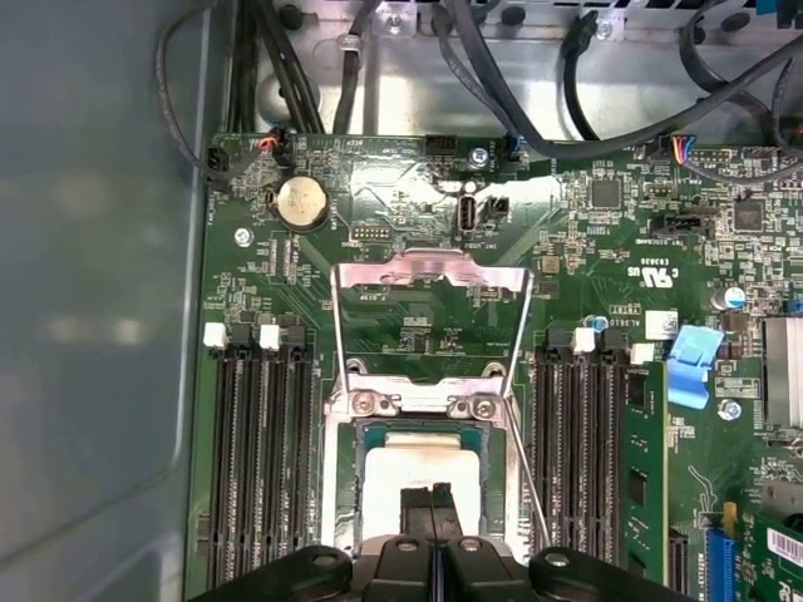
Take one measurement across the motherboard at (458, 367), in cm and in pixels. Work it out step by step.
Actual size ≈ 22.7 cm
Edges: (199, 365), (795, 370)
Apparent size = √((795 − 199)² + (370 − 365)²) = 596 px
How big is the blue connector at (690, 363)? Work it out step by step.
Actual size ≈ 3.1 cm
Edges: (681, 404), (700, 326)
Apparent size = √((700 − 681)² + (404 − 326)²) = 80 px
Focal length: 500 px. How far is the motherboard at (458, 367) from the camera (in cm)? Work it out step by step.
Depth = focal length × actual size ÷ apparent size = 500 × 22.7 ÷ 596 = 19.0 cm
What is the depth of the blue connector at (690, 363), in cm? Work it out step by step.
Depth = focal length × actual size ÷ apparent size = 500 × 3.1 ÷ 80 = 19.4 cm
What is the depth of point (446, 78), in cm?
22.0
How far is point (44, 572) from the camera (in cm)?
11.9
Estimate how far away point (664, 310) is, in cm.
19.7
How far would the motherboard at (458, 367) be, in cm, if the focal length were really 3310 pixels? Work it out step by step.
Depth = focal length × actual size ÷ apparent size = 3310 × 22.7 ÷ 596 = 126.1 cm
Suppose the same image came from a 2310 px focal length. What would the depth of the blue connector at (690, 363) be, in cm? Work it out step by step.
Depth = focal length × actual size ÷ apparent size = 2310 × 3.1 ÷ 80 = 89.5 cm
